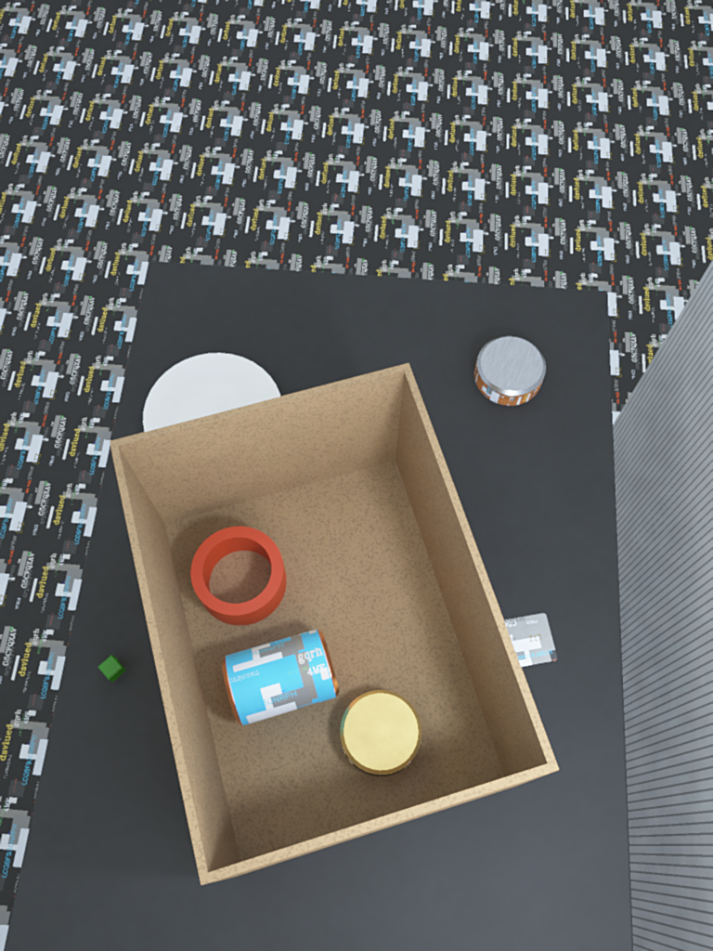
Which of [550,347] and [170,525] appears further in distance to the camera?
[550,347]

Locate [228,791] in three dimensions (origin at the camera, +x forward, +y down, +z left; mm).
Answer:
(912, 331, 134)

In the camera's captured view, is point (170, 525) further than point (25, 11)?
No

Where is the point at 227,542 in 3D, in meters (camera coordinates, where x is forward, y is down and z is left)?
(0.981, 0.076, 0.145)

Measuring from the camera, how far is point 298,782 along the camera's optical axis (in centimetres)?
91.5

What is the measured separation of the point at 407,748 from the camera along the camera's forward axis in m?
0.895

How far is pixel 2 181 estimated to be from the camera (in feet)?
7.494

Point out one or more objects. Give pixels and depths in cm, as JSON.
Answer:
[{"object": "can", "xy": [279, 677], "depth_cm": 88.6}]

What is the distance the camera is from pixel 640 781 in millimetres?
1238

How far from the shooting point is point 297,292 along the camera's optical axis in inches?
45.65

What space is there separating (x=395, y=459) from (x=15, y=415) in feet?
4.191

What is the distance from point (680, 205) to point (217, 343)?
160.3 cm

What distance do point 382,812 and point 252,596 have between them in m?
0.272

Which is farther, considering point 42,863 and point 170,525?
point 170,525

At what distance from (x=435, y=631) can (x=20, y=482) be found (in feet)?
4.248

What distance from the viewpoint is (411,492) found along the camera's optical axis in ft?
3.308

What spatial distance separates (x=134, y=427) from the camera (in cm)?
108.1

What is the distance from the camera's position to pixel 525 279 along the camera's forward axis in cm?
216.2
